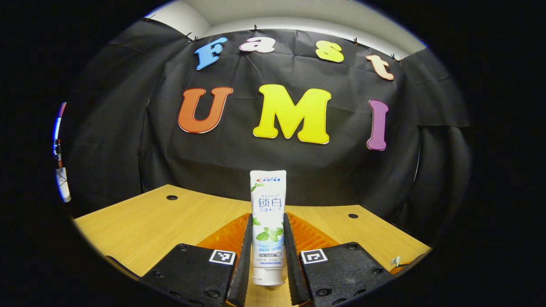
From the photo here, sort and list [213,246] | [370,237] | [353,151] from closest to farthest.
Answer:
[213,246], [370,237], [353,151]

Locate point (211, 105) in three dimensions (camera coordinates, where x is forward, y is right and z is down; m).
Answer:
(0.621, -0.304, -0.277)

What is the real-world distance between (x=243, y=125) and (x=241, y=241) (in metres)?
0.594

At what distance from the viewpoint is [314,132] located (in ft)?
2.035

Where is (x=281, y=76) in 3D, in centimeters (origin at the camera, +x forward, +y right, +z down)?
(62.2, 4.8, -44.3)

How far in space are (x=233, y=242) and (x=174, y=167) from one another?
71.7 centimetres

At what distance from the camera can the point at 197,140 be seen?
61.3 centimetres

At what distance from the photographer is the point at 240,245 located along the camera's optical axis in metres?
0.079

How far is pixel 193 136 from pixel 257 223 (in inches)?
25.63

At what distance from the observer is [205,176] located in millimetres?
619

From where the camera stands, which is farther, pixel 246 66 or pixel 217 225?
pixel 246 66

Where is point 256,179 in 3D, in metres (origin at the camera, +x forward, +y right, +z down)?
(0.130, -0.016, 0.028)

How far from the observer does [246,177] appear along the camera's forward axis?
2.054 ft

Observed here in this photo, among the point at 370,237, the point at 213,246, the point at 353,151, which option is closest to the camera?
the point at 213,246

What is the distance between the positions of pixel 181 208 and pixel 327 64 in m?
1.072

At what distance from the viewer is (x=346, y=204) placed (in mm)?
632

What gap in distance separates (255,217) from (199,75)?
0.869 metres

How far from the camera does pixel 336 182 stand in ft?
2.064

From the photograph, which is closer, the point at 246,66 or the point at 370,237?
the point at 370,237

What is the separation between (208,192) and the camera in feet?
2.047

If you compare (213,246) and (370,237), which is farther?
(370,237)

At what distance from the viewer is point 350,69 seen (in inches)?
24.47

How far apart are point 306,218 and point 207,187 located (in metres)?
0.487
